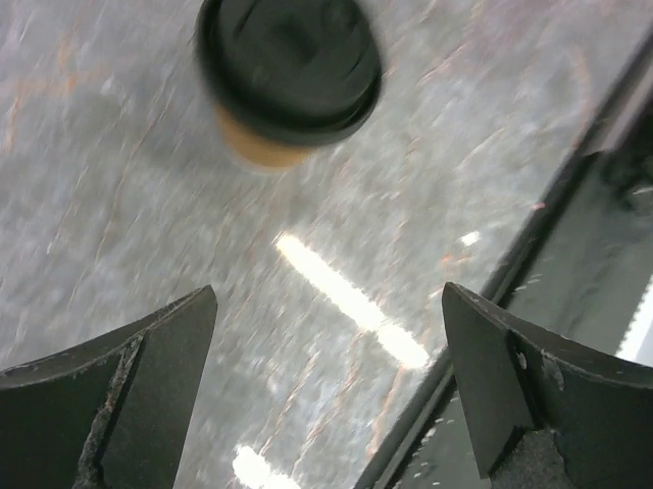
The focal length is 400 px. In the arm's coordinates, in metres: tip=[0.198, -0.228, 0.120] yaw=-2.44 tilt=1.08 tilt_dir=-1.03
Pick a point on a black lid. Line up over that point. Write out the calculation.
Black lid: pixel (293, 65)
Spot straight below the gripper: (278, 305)
Gap right in the image ~ -0.013 m (as if seen from straight overhead; perspective puts the point's pixel right of the landing spot)
Gap up in the image ~ 0.096 m
Image right, in the arm's axes = (cos(yaw), sin(yaw)) = (cos(-2.44), sin(-2.44)) = (-0.764, -0.645)
Image up, in the arm's axes = (-sin(yaw), cos(yaw)) = (0.645, -0.764)
Move = gap right * image right + gap up * image up = -0.013 * (-0.764, -0.645) + 0.096 * (0.645, -0.764) = (0.072, -0.065) m
Goal = tip + move = (0.198, -0.228) + (0.072, -0.065) = (0.270, -0.293) m
Length of the move = sqrt(0.072**2 + (-0.065)**2) = 0.097 m
Lined up before the move (within 0.02 m)? 0.097 >= 0.02, so no
